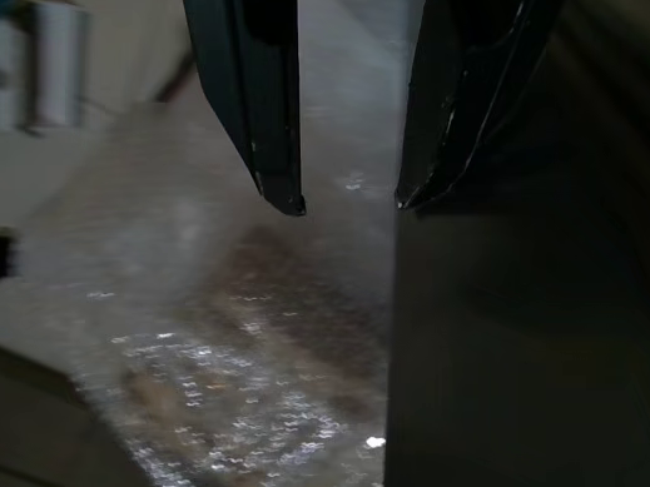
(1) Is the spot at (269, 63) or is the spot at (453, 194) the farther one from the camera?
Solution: I'd go with the spot at (453, 194).
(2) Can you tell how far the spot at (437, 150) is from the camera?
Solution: Around 8.4 centimeters.
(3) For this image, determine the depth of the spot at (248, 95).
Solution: Close to 7.6 centimeters.
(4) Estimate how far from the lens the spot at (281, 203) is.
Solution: The camera is 10.3 centimeters from the spot at (281, 203).
